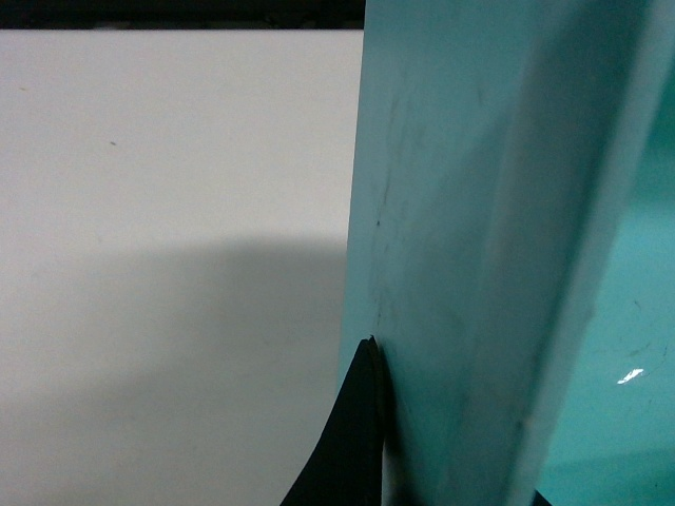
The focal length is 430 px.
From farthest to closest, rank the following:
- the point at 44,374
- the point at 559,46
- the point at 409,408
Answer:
the point at 44,374 > the point at 409,408 > the point at 559,46

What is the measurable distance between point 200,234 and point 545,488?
0.213 meters

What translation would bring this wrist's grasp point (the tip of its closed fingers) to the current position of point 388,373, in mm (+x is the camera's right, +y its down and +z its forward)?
(0, 0, -13)

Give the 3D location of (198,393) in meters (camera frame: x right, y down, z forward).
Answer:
(-0.072, 0.063, 0.205)

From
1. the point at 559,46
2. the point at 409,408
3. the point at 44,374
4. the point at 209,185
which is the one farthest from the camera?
the point at 209,185

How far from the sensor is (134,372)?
20.8cm

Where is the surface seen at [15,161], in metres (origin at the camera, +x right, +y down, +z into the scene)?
(-0.203, -0.062, 0.260)

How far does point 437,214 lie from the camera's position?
0.067m

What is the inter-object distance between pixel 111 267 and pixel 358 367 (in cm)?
20.0

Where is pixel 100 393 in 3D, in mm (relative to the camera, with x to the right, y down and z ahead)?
(-117, 62, 201)

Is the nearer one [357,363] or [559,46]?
[559,46]

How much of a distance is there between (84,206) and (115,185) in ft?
0.073

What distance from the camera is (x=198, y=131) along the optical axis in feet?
0.968

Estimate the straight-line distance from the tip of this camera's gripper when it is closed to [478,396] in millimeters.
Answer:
47

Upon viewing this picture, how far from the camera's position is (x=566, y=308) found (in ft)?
0.143

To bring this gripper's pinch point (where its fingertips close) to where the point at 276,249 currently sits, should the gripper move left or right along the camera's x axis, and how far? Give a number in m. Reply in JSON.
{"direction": "left", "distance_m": 0.051}

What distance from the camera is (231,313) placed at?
0.754 ft

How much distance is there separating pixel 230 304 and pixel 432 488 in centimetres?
18.0

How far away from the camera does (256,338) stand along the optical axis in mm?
223

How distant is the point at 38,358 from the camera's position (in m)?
0.205

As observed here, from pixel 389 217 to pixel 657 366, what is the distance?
15.3cm

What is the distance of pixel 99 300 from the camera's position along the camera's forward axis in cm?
22.4

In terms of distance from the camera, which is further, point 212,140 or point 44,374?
point 212,140

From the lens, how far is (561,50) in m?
0.042

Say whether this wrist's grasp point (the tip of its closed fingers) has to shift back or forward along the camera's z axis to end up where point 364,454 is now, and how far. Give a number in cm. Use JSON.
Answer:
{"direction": "back", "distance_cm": 3.4}

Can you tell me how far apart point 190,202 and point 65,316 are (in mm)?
93
